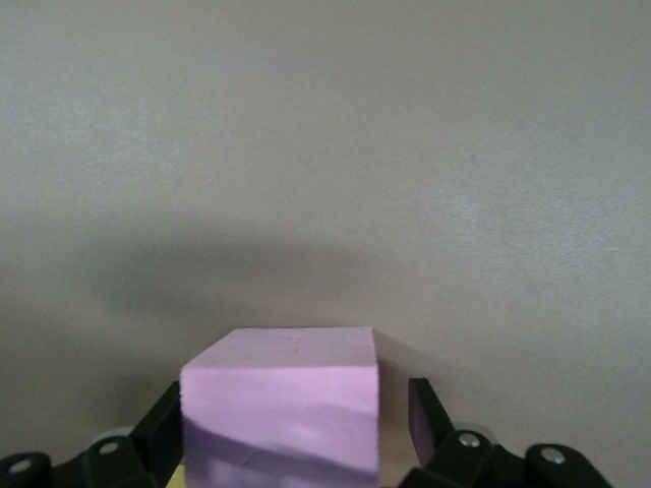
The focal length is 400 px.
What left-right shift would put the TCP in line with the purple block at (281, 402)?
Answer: left 4 mm
